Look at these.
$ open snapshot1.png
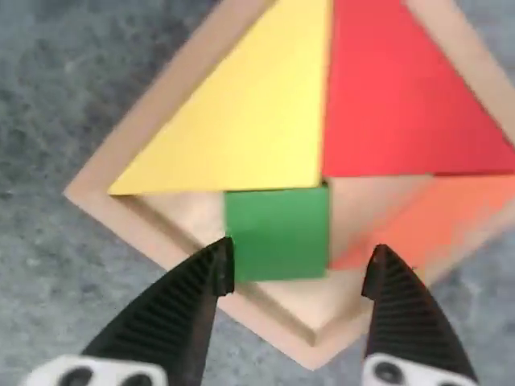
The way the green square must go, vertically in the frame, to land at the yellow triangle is up.
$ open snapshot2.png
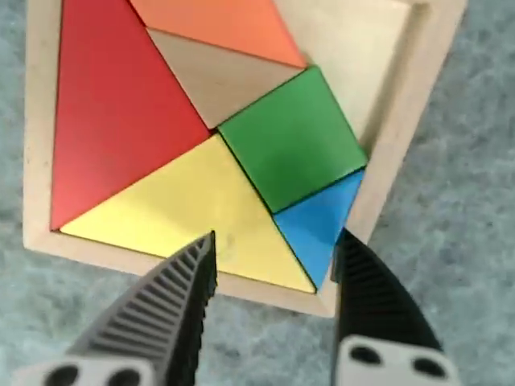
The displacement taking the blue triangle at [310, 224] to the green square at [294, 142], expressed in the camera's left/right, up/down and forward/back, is 0.6 cm to the left, 2.5 cm up and 0.9 cm back.
